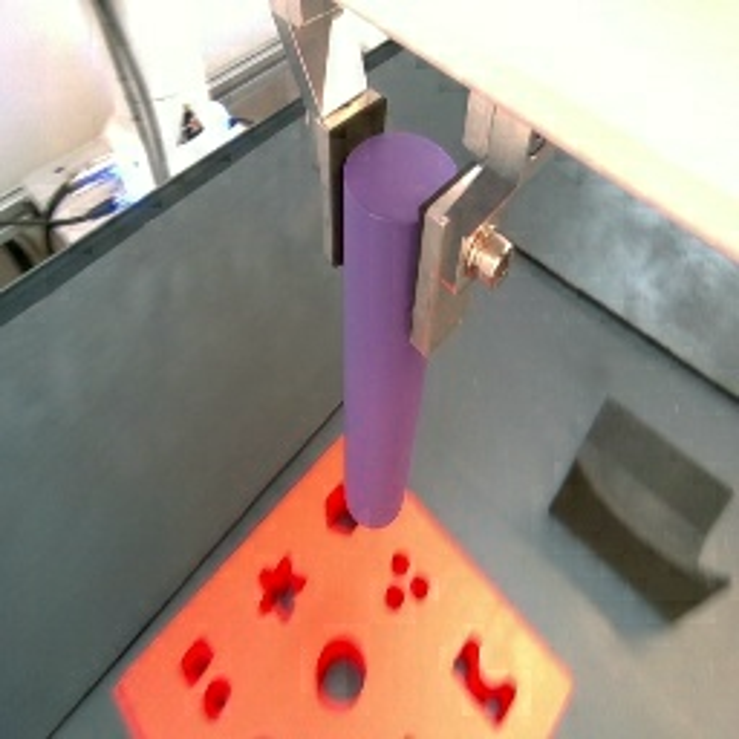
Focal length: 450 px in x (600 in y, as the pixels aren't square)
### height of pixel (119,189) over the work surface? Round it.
approximately 0.06 meters

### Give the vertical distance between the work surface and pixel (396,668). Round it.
approximately 0.05 meters

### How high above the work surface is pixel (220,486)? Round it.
approximately 0.03 meters

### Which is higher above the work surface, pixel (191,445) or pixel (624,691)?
pixel (191,445)

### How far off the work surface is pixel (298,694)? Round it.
approximately 0.05 meters

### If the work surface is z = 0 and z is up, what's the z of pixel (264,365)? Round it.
approximately 0.06 meters

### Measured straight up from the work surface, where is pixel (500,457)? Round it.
approximately 0.00 meters

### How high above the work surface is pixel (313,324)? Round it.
approximately 0.06 meters

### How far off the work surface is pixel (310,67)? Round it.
approximately 0.34 meters

